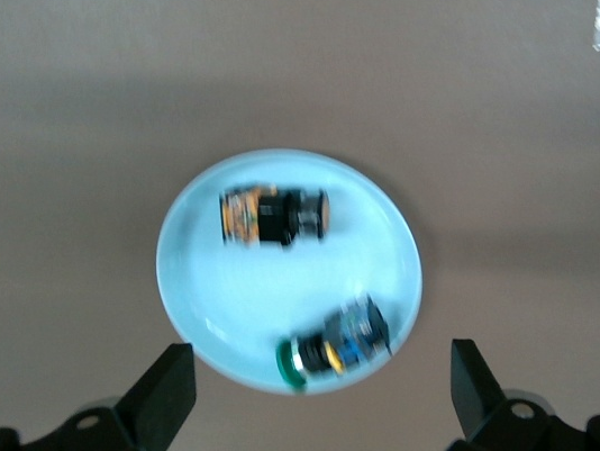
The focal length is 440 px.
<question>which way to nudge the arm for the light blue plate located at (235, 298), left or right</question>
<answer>left</answer>
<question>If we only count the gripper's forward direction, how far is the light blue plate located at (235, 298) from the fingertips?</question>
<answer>15.8 centimeters</answer>
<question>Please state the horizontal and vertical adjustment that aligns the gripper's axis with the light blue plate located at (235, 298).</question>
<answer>left: 7.8 centimeters / down: 3.6 centimeters</answer>
